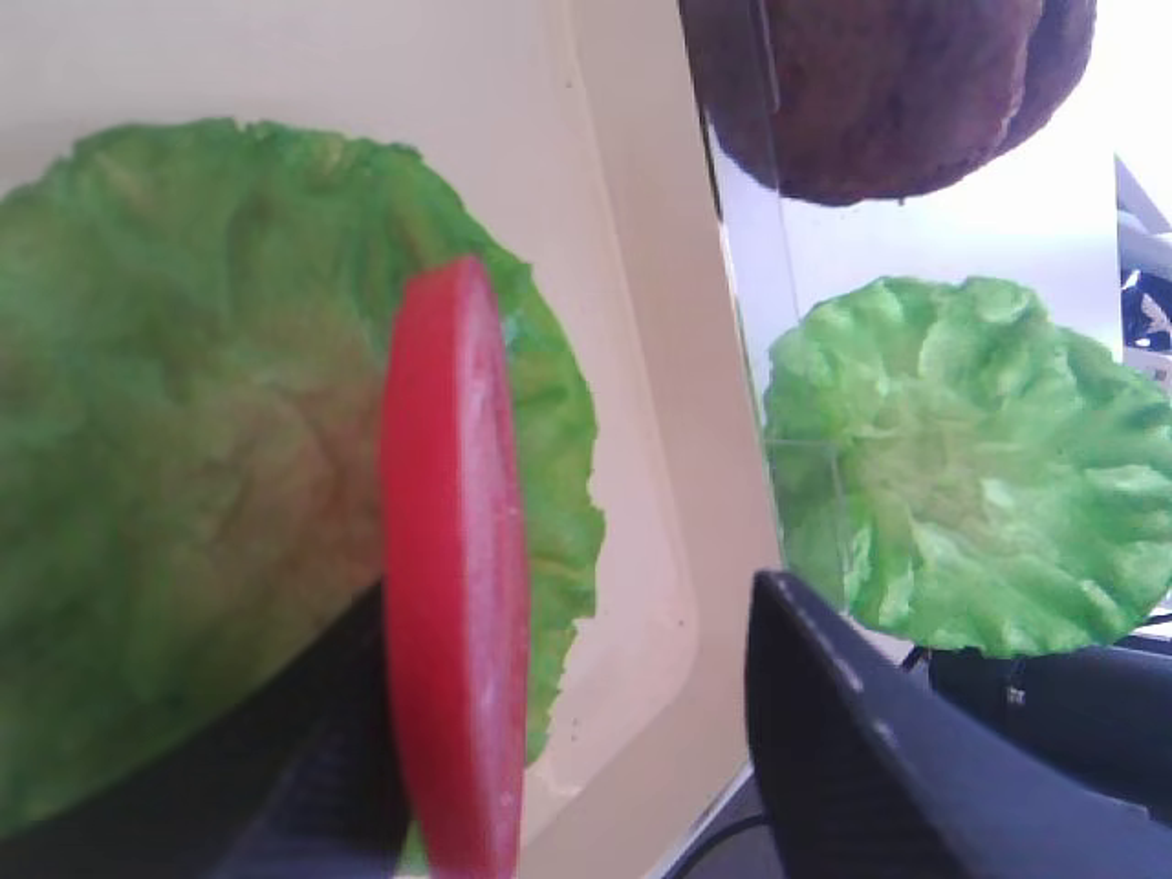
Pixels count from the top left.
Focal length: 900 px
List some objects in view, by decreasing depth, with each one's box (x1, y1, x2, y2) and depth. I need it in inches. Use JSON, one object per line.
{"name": "green lettuce leaf", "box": [765, 278, 1172, 656], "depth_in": 9.9}
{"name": "dark brown toy patty", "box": [681, 0, 1095, 205], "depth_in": 8.1}
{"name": "green lettuce leaf", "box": [0, 119, 604, 833], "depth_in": 4.9}

